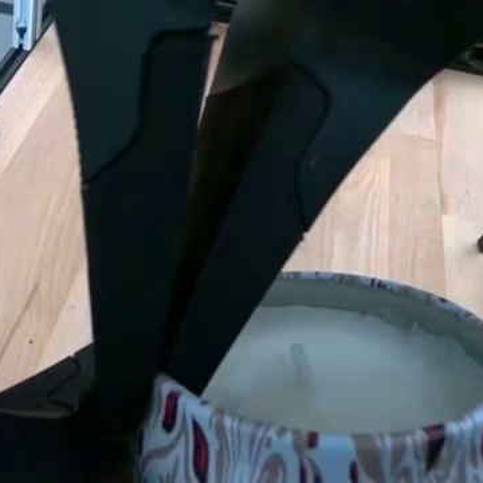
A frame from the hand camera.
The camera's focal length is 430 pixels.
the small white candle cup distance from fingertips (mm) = 60
